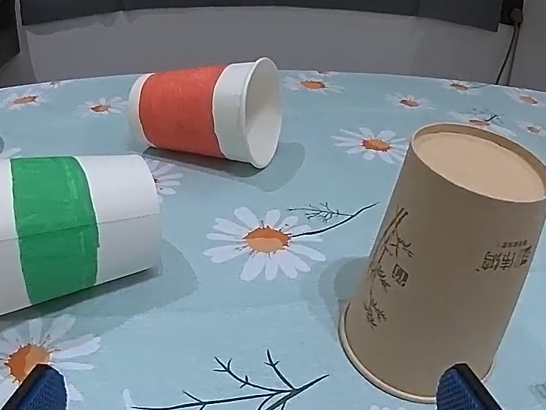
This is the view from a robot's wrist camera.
With the camera as the reference point, is the orange-banded cup at column 218, row 110 farther or closer than the brown paper cup at column 465, row 215?
farther
Toward which side of the image, left or right, must the brown paper cup at column 465, row 215 move to be horizontally centred?
left
Judging by the image, which way, down or up, should the orange-banded cup at column 218, row 110 go to reach the brown paper cup at column 465, row 215?
down
Would a finger opening of 10 centimetres be too small for the orange-banded cup at column 218, row 110? True or false?
false
Given that the brown paper cup at column 465, row 215 won't move, must the orange-banded cup at column 218, row 110 go left or right to reach it?
right
